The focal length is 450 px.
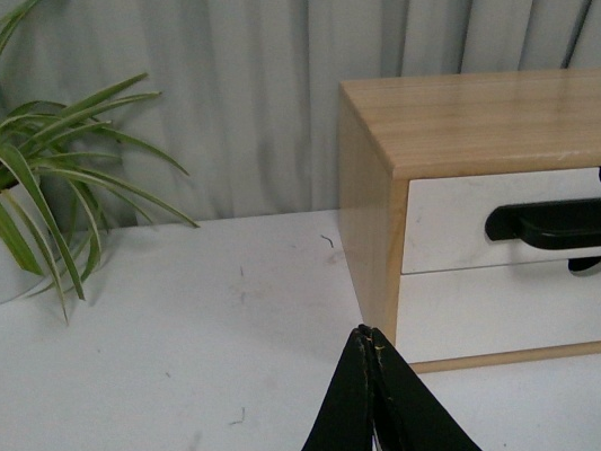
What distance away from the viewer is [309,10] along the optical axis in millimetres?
511

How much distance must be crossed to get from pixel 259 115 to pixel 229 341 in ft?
0.945

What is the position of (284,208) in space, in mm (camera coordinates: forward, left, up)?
(661, 23, 25)

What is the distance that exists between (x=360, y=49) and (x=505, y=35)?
175mm

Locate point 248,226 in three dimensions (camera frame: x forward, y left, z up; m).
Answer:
(0.642, 0.073, -0.001)

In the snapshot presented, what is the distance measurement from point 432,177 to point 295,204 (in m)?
0.374

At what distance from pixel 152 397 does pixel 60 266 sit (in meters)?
0.236

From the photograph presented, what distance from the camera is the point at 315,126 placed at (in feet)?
1.929

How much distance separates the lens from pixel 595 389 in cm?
37.2

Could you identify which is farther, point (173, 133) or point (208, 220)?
point (208, 220)

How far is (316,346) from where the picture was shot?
435 millimetres

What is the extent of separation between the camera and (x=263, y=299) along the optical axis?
502mm

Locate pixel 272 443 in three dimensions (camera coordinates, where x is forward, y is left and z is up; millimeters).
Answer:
(347, 22, -170)

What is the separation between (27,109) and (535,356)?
2.032ft

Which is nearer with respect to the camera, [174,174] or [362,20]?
[362,20]

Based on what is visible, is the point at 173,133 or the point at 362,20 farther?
the point at 173,133

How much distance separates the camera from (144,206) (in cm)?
63.2

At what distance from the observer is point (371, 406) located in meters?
0.074

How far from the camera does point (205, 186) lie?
2.075 feet

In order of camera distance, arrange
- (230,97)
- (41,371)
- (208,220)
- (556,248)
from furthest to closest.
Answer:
(208,220) → (230,97) → (41,371) → (556,248)

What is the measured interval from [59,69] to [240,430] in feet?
1.487

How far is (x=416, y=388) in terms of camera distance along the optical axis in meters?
0.077

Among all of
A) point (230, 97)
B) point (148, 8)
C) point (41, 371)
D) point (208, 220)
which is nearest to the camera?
point (41, 371)
